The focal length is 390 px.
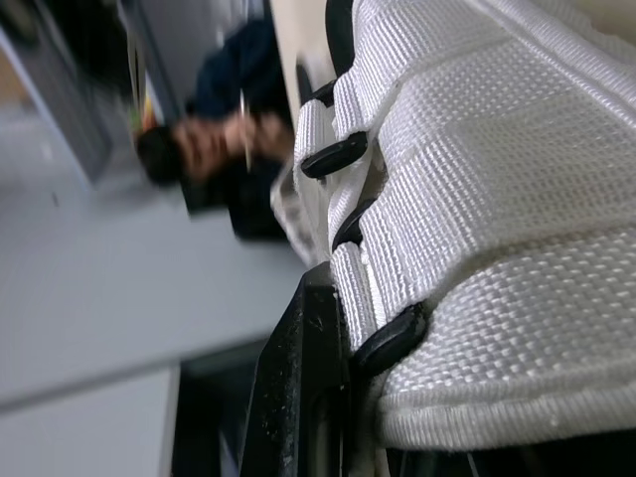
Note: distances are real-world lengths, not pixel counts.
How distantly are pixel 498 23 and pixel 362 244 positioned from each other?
5.1cm

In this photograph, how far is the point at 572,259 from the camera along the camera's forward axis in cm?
5.0

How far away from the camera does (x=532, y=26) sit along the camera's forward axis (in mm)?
70

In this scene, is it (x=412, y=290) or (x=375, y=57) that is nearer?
(x=412, y=290)

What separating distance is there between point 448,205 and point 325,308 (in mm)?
25

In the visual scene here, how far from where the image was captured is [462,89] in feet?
0.221

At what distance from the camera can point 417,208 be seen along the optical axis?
60 mm

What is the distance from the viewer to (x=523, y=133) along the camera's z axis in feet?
0.197

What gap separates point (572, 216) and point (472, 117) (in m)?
0.022

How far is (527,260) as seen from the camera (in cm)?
5.1

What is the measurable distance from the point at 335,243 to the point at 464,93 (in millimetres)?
35

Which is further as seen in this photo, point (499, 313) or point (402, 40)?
point (402, 40)

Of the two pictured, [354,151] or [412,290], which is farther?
[354,151]

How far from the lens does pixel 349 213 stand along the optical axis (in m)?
0.079

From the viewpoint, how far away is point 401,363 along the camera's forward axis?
0.056m

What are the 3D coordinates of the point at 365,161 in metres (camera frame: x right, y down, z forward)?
(0.009, -0.017, 0.081)

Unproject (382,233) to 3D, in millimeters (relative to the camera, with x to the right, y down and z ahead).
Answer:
(10, -1, 65)

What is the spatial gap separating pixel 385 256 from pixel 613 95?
43 mm

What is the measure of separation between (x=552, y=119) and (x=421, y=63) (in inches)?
1.01

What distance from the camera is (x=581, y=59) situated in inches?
2.50

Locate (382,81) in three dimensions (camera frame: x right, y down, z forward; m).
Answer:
(0.012, -0.032, 0.077)
